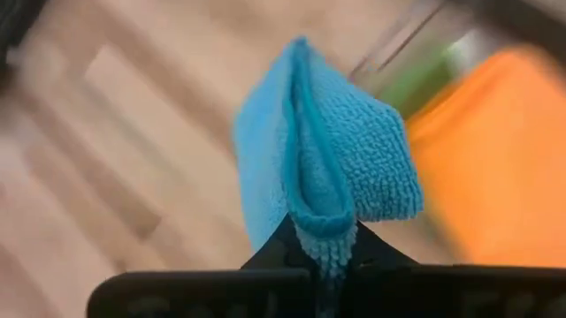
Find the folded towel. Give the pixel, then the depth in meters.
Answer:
[323,231], 0.077 meters

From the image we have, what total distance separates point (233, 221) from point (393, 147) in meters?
0.202

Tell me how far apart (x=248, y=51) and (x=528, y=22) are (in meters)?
0.228

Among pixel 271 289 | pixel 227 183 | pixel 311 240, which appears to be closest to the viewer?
pixel 271 289

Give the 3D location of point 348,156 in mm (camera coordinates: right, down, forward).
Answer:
(22, -1, 97)

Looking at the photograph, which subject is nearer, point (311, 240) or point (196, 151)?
point (311, 240)

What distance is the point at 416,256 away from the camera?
0.768 ft

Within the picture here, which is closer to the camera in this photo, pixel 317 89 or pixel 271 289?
pixel 271 289

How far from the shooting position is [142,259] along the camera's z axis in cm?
29.2

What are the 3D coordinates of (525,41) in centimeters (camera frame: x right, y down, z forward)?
(18.7, -9.2, 21.9)

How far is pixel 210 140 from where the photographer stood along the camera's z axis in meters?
0.279

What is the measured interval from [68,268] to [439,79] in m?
0.416

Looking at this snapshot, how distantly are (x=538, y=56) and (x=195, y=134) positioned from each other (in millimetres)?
294

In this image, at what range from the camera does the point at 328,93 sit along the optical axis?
0.111 m

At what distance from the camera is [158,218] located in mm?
290

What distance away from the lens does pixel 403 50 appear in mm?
241

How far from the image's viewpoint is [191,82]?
0.936 feet

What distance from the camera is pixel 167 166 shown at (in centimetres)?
28.9
